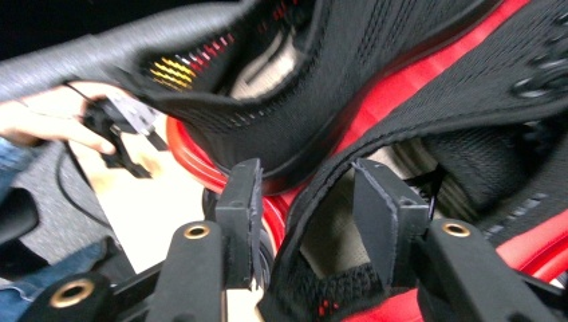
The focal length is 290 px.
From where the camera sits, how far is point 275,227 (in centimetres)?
20.9

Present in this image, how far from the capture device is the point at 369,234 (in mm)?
88

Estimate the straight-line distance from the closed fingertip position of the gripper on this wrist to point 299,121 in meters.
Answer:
0.04

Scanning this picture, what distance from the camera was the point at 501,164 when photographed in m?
0.14

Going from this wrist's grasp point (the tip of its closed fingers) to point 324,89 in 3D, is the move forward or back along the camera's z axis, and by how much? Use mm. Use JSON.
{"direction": "forward", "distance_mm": 32}

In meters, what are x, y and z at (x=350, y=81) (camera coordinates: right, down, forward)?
(0.035, -0.042, 0.152)

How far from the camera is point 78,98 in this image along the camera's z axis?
1.245ft

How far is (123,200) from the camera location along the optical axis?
512mm

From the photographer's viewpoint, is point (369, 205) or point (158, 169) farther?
point (158, 169)

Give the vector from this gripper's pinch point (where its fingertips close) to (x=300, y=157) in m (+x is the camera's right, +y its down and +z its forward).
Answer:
(0.001, -0.008, 0.062)

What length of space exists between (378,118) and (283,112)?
0.09 metres

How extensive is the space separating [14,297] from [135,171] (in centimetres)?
27.3

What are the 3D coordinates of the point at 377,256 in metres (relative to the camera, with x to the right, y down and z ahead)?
(0.027, 0.028, 0.083)

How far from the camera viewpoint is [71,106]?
1.230ft

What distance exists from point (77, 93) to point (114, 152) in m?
0.09

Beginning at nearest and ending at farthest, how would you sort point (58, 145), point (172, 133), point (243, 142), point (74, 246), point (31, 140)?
point (243, 142)
point (172, 133)
point (31, 140)
point (74, 246)
point (58, 145)

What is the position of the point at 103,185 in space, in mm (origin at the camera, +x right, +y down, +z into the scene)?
(-322, 45, 520)

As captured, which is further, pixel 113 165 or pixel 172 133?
pixel 113 165

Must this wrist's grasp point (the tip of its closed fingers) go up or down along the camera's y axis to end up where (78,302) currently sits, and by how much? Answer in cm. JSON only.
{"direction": "down", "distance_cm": 1.9}

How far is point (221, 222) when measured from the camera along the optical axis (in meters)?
0.07

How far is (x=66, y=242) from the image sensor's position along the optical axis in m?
1.04

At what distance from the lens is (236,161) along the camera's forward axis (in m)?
0.16

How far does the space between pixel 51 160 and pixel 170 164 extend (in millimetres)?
936

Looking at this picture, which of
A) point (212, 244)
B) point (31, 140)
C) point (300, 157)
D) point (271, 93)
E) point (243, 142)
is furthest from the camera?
point (31, 140)

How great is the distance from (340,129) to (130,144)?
1.635ft

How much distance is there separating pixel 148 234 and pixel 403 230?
507mm
